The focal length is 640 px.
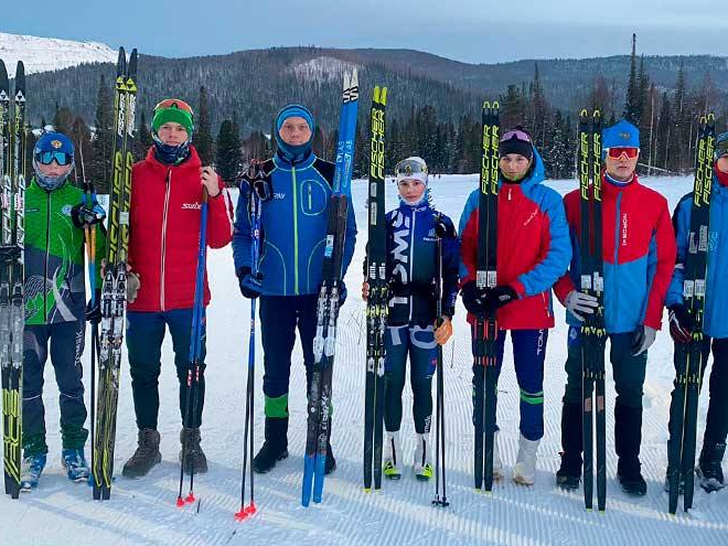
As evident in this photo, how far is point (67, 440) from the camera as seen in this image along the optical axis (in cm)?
379

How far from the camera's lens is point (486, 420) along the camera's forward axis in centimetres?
365

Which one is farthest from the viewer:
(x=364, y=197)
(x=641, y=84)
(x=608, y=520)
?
(x=641, y=84)

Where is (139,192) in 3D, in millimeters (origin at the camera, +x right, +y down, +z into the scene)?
(-1264, -454, 3660)

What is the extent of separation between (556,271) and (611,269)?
327mm

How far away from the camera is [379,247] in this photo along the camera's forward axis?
3604mm

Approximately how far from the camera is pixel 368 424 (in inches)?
145

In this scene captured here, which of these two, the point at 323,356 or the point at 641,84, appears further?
the point at 641,84

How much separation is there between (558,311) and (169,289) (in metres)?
6.32

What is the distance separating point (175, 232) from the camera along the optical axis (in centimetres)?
366

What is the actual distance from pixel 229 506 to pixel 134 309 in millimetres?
1222

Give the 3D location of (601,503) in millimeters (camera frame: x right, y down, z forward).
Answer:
(1284, 1245, 3426)

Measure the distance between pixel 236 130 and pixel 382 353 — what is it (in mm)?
53295

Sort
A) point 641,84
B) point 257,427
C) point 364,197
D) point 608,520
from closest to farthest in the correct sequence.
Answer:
1. point 608,520
2. point 257,427
3. point 364,197
4. point 641,84

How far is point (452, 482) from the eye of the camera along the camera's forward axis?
380cm

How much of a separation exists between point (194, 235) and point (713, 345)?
3.04m

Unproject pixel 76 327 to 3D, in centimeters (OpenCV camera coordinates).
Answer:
(-163, 31, 371)

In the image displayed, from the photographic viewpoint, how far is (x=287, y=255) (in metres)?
3.69

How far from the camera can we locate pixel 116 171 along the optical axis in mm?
3625

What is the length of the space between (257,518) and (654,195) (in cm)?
274

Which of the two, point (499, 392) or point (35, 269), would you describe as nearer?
point (35, 269)

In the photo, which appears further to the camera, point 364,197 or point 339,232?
point 364,197

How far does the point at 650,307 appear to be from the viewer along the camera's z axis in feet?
11.3
